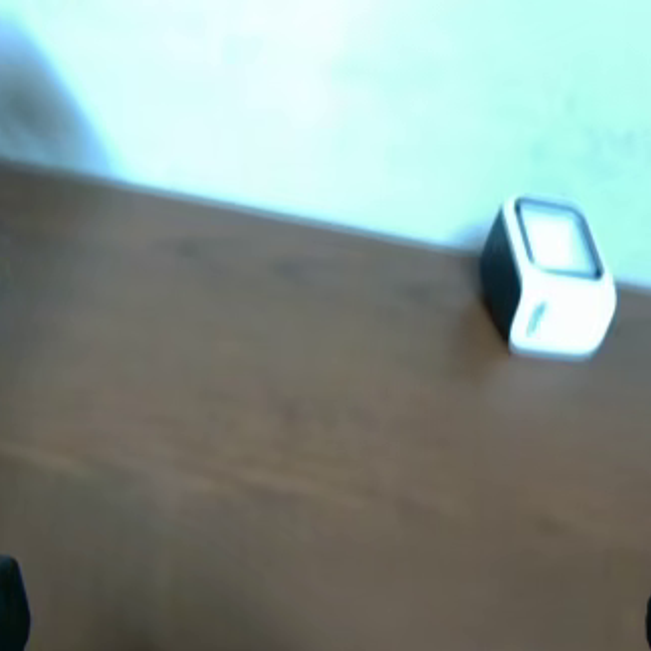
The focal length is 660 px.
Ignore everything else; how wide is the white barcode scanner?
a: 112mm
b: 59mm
a
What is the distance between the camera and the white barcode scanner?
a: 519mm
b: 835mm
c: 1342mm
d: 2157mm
a
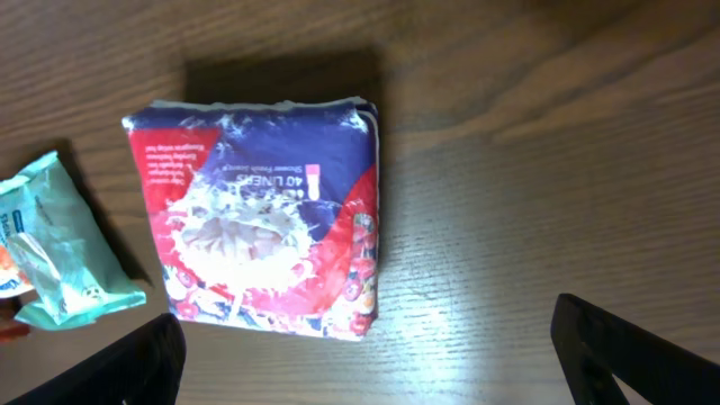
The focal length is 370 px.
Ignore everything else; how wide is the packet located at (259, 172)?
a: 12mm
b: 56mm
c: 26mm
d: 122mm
d
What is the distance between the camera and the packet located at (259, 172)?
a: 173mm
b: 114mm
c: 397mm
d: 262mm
a
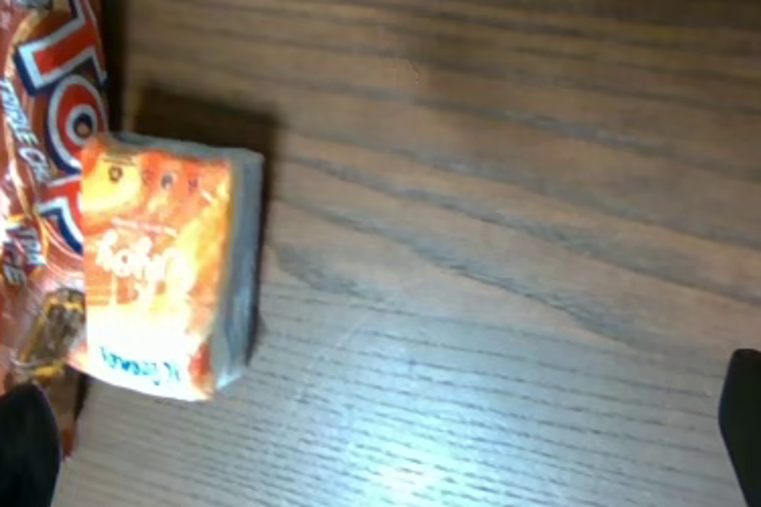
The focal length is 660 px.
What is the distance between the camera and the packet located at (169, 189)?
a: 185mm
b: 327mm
a
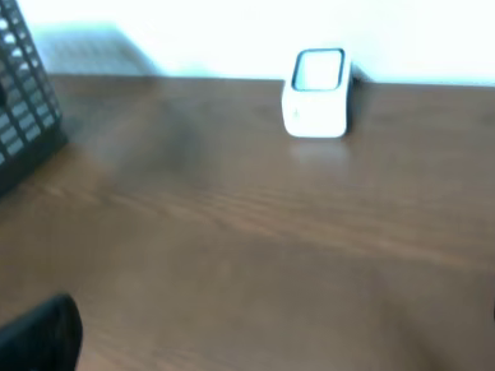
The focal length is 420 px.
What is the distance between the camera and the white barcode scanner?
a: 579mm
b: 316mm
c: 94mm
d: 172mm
a
